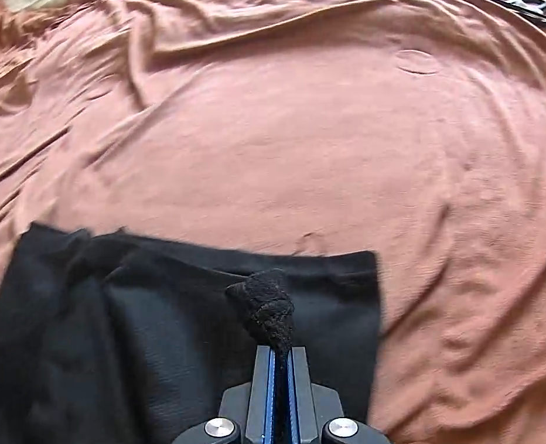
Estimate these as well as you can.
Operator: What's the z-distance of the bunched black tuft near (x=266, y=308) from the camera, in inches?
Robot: 5.7 inches
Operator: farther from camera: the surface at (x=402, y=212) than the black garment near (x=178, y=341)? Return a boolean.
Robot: True
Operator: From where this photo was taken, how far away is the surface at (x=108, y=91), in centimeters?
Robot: 34.8 centimeters
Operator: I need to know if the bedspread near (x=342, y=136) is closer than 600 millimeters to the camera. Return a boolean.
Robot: True
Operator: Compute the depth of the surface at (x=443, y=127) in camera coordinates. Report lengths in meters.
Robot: 0.239 meters
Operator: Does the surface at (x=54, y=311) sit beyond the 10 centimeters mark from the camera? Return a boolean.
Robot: True
